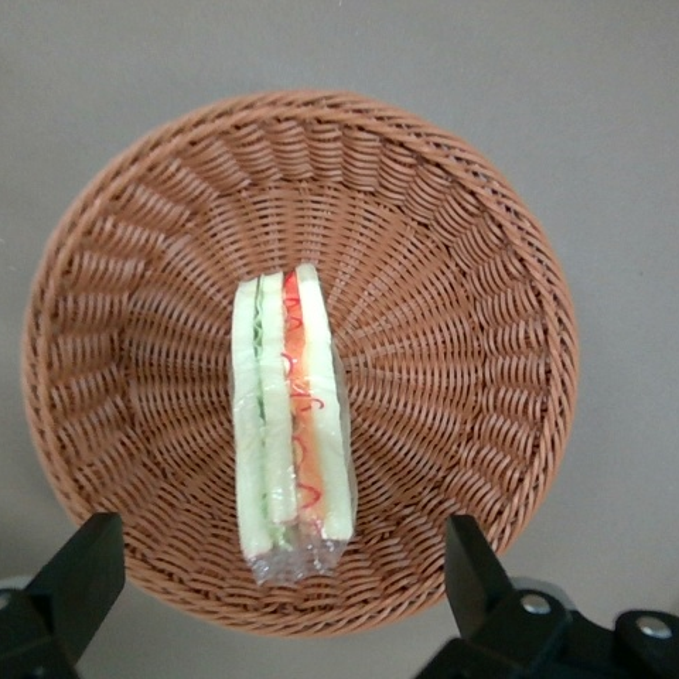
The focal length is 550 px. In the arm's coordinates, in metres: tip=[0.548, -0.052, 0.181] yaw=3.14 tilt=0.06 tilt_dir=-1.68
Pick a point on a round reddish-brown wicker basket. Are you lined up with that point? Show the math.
Round reddish-brown wicker basket: at (113, 285)
Spot straight below the gripper: (298, 452)
Gap right in the picture ≈ -0.107 m
Gap up in the picture ≈ 0.073 m
Picture right, in the arm's axes = (cos(yaw), sin(yaw)) = (cos(3.14), sin(3.14)) = (-1.000, 0.002)
Picture up, in the arm's axes = (-sin(yaw), cos(yaw)) = (-0.002, -1.000)
Move = gap right · picture right + gap up · picture up = -0.107 · (-1.000, 0.002) + 0.073 · (-0.002, -1.000) = (0.107, -0.073) m
New position = tip + move = (0.548, -0.052) + (0.107, -0.073) = (0.655, -0.125) m
Length of the move = √(0.107² + (-0.073)²) = 0.130 m
Lined up (within 0.02 m)? 0.130 ≥ 0.02, so no
